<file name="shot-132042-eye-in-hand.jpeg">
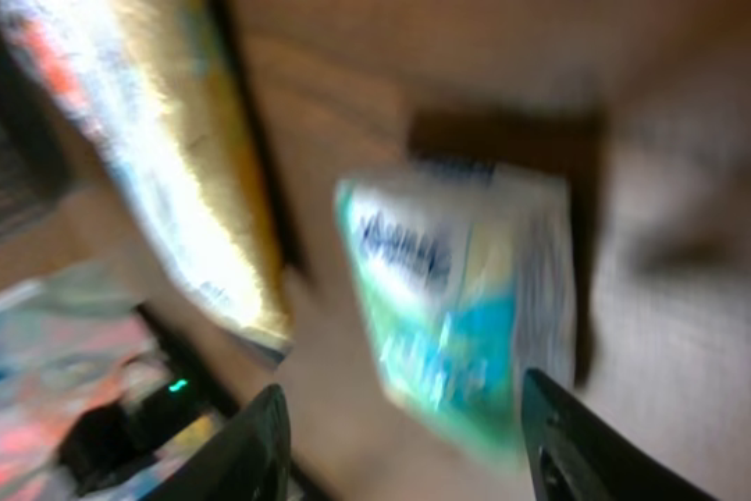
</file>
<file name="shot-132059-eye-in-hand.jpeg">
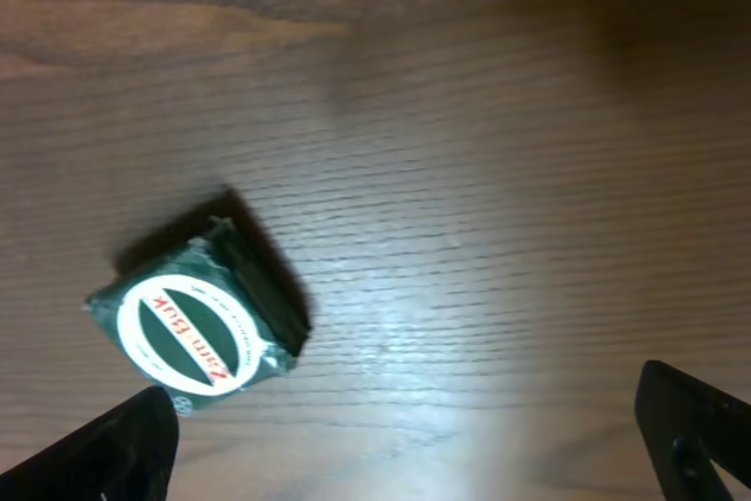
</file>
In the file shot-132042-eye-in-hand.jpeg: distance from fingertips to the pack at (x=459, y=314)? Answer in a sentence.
It measures 2.6cm.
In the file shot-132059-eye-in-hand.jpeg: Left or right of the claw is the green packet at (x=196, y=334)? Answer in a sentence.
Pretty sure it's left.
